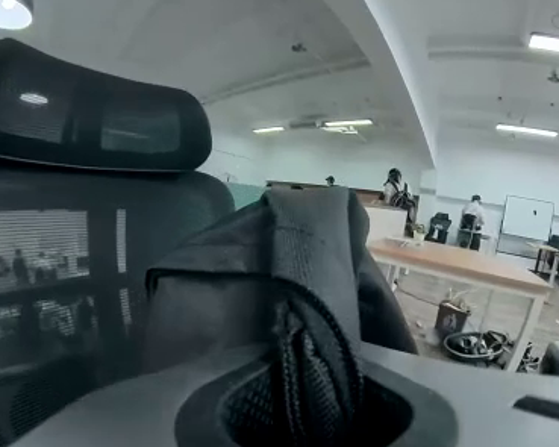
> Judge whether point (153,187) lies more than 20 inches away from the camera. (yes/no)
no
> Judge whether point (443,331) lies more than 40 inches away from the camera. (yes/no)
yes
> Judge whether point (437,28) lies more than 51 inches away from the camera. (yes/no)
yes
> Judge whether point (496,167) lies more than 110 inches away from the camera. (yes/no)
yes
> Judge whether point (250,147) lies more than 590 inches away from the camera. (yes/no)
no
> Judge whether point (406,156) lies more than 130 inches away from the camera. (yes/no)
yes
